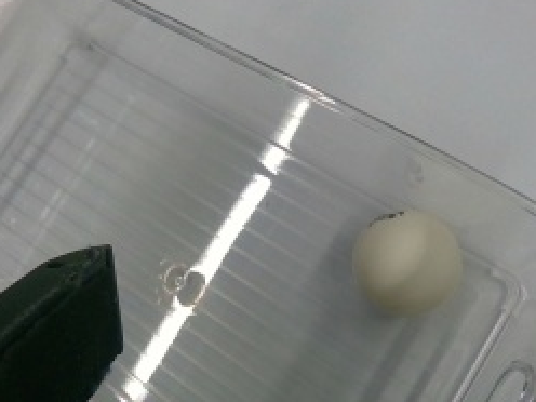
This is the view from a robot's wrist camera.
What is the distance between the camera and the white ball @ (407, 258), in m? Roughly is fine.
0.16 m.
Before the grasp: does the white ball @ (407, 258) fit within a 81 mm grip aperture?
yes
